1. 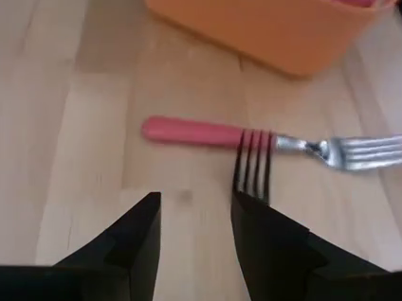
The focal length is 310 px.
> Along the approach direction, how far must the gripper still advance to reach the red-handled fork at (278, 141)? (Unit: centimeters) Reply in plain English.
11.7 cm in the pointing direction.
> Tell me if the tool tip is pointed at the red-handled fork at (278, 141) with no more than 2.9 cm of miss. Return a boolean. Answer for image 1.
False
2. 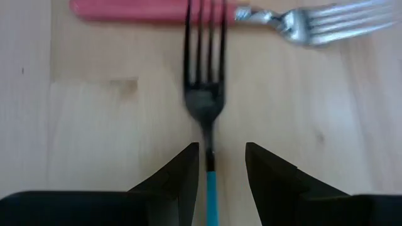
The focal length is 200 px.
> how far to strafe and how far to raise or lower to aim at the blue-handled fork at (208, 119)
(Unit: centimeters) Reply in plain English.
Slide 0.7 cm left and 1.3 cm up.
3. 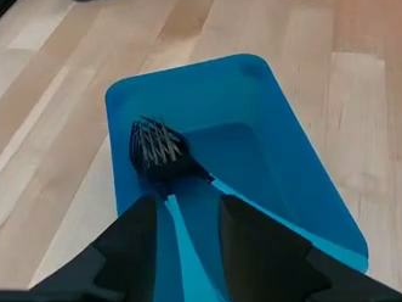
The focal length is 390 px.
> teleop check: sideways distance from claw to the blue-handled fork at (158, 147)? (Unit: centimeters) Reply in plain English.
That's 0.4 cm left.
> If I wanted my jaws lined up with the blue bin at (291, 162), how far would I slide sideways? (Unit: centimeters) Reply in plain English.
It comes to 9.0 cm right.
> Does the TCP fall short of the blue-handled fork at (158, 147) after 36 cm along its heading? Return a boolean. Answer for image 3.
False
